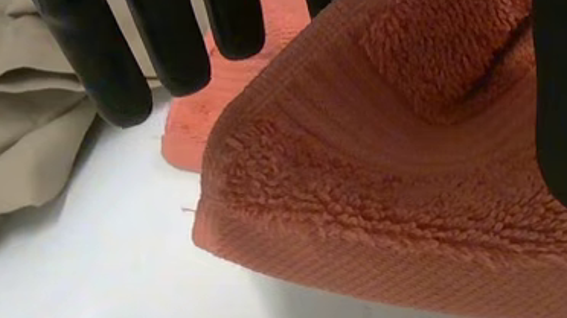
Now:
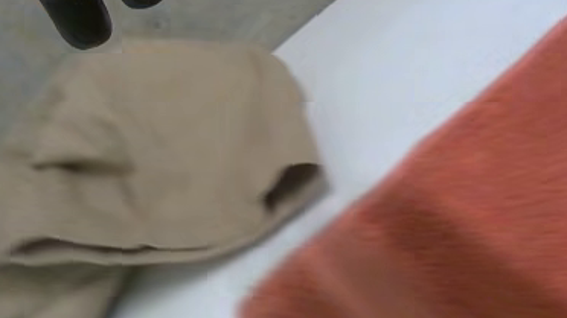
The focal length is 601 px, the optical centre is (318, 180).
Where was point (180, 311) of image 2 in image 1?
[147, 130]
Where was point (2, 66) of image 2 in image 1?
out of view
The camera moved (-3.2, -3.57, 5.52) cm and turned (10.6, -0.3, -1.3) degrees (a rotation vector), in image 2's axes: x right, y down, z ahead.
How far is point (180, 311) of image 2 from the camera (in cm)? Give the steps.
Match in image 1: (147, 130)
Lens distortion: small
Corrected for the turn = (147, 130) rotated by (-10.6, 0.3, 1.3) degrees = (150, 238)
Disparity in y = 238 - 311 = -73 px
Pixels from centre = 238 - 180 = 58 px
Depth = (focal length * move down - pixels from centre * move ahead) / disparity = (601 * (-3.57) - 58 * 5.52) / (-73) = (-2145.57 - 320.16) / (-73) = -2465.73 / (-73) = 33.8 cm
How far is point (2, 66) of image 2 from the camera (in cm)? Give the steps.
Match in image 1: out of view, so can't triangulate
Estimated depth ~ 56.6 cm
